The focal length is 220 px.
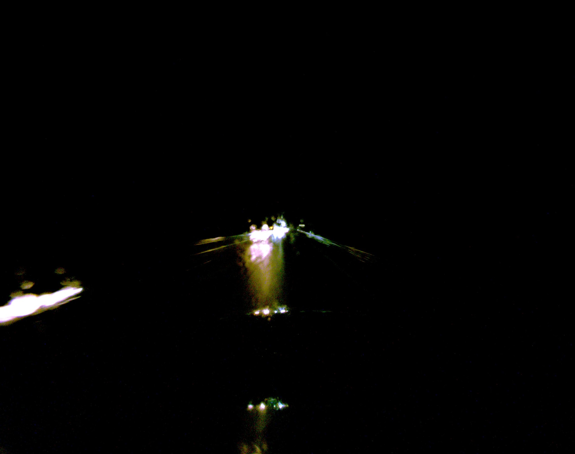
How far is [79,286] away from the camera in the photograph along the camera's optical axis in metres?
2.79

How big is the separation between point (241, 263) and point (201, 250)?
364 centimetres

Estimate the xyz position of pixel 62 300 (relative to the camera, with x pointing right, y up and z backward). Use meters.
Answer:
(-2.84, -0.91, -2.66)

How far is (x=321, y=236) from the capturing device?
100.0 ft

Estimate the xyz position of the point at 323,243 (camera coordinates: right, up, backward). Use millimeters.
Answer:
(2623, -1437, -17925)

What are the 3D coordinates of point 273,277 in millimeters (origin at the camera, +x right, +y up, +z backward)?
(-561, -1579, -6697)

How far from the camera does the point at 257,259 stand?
10315mm

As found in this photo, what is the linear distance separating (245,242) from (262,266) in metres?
14.8

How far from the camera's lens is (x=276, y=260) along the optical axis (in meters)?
10.2

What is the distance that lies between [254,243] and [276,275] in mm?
17382

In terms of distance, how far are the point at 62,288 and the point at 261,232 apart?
21.6m

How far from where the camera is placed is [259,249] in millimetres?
24026

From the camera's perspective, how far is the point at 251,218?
119 feet

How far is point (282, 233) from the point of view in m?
53.2

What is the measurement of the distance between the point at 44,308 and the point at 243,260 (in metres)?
7.76

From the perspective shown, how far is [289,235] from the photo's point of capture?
259 ft

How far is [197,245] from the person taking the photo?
5897 millimetres
